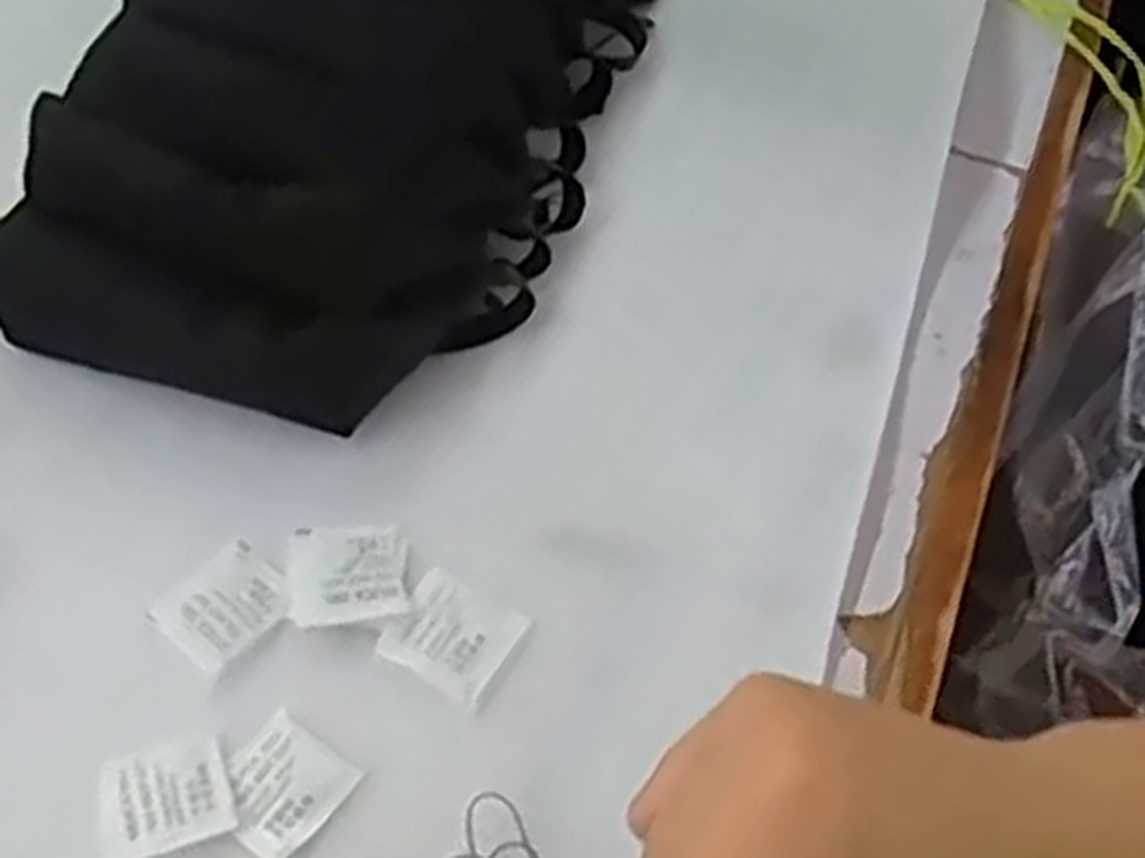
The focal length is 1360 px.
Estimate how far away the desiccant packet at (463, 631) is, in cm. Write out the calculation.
Edge pixels: (383, 626), (488, 693)
Actual span ≈ 4.5 cm
Span in pixels = √((488 − 383)² + (693 − 626)²) = 125 px
Distance = focal length × actual span / span in pixels = 1360 × 4.5 / 125 = 49.0 cm
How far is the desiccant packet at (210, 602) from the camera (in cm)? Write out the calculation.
Edge pixels: (180, 653), (282, 569)
Actual span ≈ 4.8 cm
Span in pixels = √((282 − 180)² + (653 − 569)²) = 132 px
Distance = focal length × actual span / span in pixels = 1360 × 4.8 / 132 = 49.5 cm
